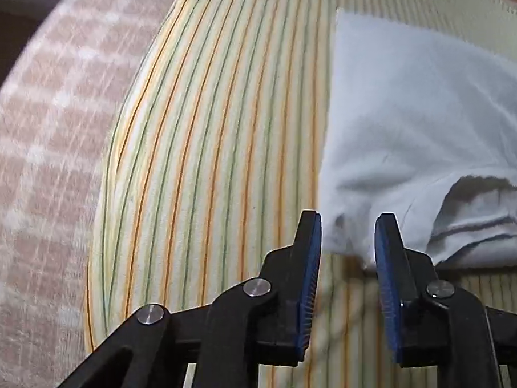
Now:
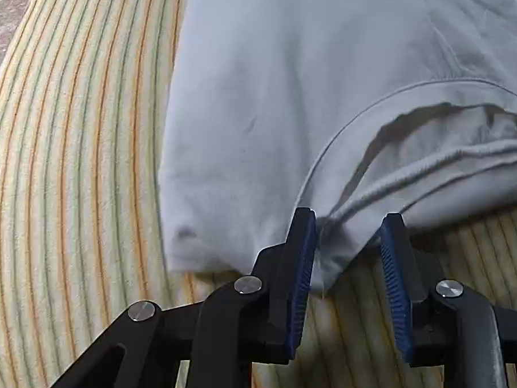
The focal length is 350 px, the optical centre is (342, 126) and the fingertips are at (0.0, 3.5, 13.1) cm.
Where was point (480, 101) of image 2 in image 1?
out of view
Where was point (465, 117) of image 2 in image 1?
[513, 196]
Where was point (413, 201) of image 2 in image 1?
[475, 242]
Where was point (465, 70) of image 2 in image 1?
out of view
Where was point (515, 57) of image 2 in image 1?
out of view
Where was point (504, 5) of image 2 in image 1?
out of view
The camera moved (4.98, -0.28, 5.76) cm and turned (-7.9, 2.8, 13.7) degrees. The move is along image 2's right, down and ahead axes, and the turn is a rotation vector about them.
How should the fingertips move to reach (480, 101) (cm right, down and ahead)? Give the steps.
Same point in image 1: out of view, so can't triangulate
Depth ≈ 16.9 cm
Right of the camera ≈ 7.0 cm
Down from the camera ≈ -1.3 cm
From the fingertips = (right, down, depth) - fingertips = (7.0, -1.3, 16.9) - (0.0, 3.5, 13.1) = (7.0, -4.8, 3.8) cm
If I closed now, would that point be between the fingertips? no
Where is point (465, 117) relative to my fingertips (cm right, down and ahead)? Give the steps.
Same point in image 1: (513, 196)
Lens distortion: too large to triangulate
Depth ≈ 16.5 cm
Right of the camera ≈ 6.0 cm
Down from the camera ≈ -0.4 cm
From the fingertips = (right, down, depth) - fingertips = (6.0, -0.4, 16.5) - (0.0, 3.5, 13.1) = (6.0, -3.9, 3.4) cm
If I closed now, would that point be between the fingertips? no
